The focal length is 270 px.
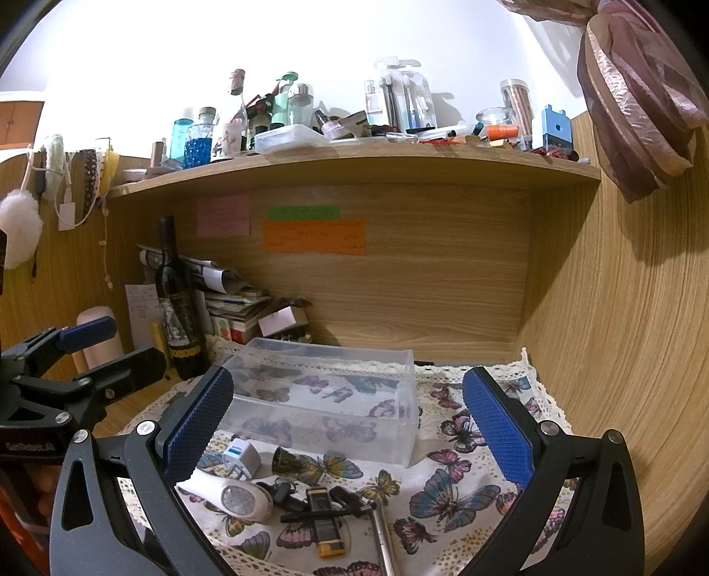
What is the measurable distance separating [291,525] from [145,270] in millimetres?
548

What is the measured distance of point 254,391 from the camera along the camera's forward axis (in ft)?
1.338

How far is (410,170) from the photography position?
32.5 cm

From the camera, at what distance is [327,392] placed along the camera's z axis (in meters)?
0.416

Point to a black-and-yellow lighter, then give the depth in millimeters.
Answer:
[326,527], 179 millimeters

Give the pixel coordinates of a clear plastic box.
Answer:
[328, 399]

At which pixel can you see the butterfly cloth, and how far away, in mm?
(448, 492), 221 mm

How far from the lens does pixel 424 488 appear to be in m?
0.230

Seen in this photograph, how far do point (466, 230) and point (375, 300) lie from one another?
0.216 metres

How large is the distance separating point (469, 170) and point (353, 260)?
272 mm

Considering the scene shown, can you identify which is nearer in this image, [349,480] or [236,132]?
[349,480]

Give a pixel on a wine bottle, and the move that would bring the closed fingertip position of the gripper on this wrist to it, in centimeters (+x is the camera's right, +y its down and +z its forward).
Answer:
(177, 306), offset (-28.3, -1.6, 26.3)

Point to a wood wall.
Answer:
(621, 332)

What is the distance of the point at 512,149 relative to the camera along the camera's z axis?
226mm

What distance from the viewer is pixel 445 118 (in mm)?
419

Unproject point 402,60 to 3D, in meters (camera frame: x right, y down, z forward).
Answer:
(0.098, -0.422, 0.354)

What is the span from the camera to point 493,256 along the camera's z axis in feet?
1.480

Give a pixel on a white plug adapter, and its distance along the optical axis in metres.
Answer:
(239, 459), 0.233 metres

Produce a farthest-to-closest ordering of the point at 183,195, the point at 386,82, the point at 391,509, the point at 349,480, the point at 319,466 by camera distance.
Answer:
the point at 183,195
the point at 386,82
the point at 319,466
the point at 349,480
the point at 391,509

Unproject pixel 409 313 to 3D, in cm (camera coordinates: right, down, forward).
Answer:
(11.7, 3.8, 51.3)

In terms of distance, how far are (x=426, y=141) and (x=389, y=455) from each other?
0.346 metres

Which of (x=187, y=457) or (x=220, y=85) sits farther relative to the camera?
(x=220, y=85)

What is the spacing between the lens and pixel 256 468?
251mm
